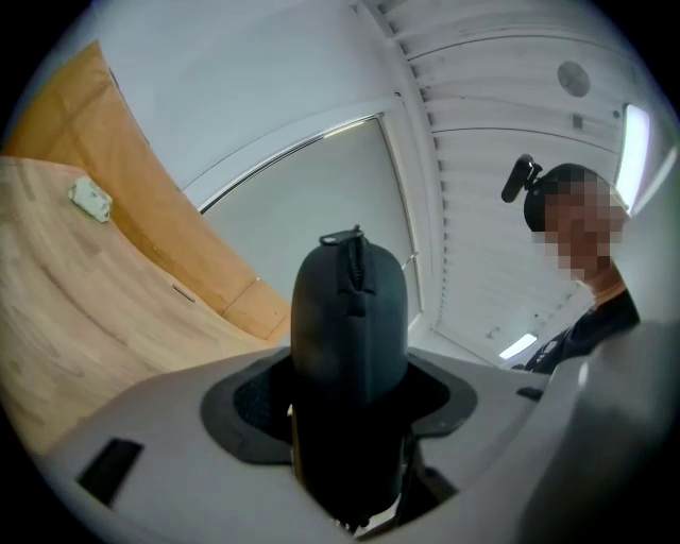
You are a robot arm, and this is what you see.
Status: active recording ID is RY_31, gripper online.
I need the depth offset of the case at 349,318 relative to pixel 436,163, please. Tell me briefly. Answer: Close to -127.3 centimeters.
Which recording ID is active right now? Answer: The active recording ID is RY_31.
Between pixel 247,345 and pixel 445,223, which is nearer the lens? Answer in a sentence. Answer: Pixel 247,345 is nearer the lens.
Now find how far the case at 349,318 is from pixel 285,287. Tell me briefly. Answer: Just about 113.1 centimeters.
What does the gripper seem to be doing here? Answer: holding a black case
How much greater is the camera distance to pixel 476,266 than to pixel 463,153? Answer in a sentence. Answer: Depth difference is 79.7 centimeters.
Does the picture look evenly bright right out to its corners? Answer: No, the corners are black because of the round fisheye view.
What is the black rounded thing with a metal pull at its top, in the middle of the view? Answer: a zippered case
